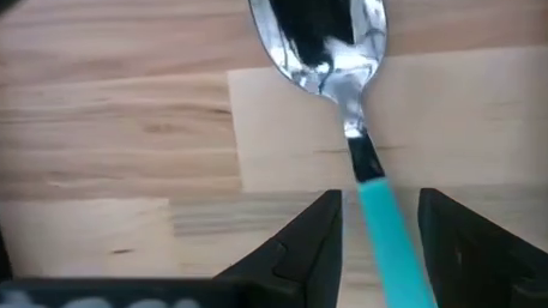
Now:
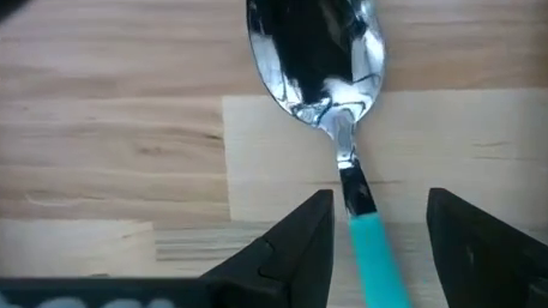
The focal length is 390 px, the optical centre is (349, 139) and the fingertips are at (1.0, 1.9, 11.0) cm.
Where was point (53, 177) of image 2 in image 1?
[69, 160]
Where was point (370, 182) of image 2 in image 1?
[378, 148]
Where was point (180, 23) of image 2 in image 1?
out of view
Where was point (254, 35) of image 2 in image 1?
[255, 4]
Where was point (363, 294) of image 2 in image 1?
[376, 262]
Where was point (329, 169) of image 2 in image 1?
[336, 137]
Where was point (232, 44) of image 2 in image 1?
[234, 18]
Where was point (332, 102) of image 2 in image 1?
[335, 67]
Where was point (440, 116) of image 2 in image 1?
[446, 79]
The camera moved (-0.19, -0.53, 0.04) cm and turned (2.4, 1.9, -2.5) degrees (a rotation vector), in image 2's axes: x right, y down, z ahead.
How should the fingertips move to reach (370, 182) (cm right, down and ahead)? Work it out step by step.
Same point in image 1: (378, 148)
Lens distortion: small
Without the rotation = (378, 148) rotated by (-2.4, -1.9, 2.5) degrees = (364, 165)
Parallax in y = 165 - 182 = -17 px
Pixels from centre = 165 - 139 = 26 px
Depth = (focal length * move down - pixels from centre * move ahead) / parallax = (390 * (-0.53) - 26 * 0.04) / (-17) = (-206.7 - 1.04) / (-17) = -207.74 / (-17) = 12.2 cm
Right of the camera = (x - centre x) * depth / focal length = (370 - 349) * 12.2 / 390 = 0.7 cm
Down from the camera = (y - centre y) * depth / focal length = (182 - 139) * 12.2 / 390 = 1.3 cm
From the fingertips = (right, down, depth) - fingertips = (0.7, 1.3, 12.2) - (1.0, 1.9, 11.0) = (-0.3, -0.6, 1.2) cm
Would closing now pinch that exact spot? maybe
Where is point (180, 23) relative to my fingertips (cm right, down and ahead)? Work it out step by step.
Same point in image 1: out of view, so can't triangulate
Depth by eye: about 13.0 cm
Right of the camera = (x - centre x) * depth / focal length = (180 - 349) * 13.0 / 390 = -5.6 cm
Down from the camera = (y - centre y) * depth / focal length = (23 - 139) * 13.0 / 390 = -3.9 cm
From the fingertips = (right, down, depth) - fingertips = (-5.6, -3.9, 13.0) - (1.0, 1.9, 11.0) = (-6.6, -5.8, 2.0) cm
Would closing now pinch that exact spot? no
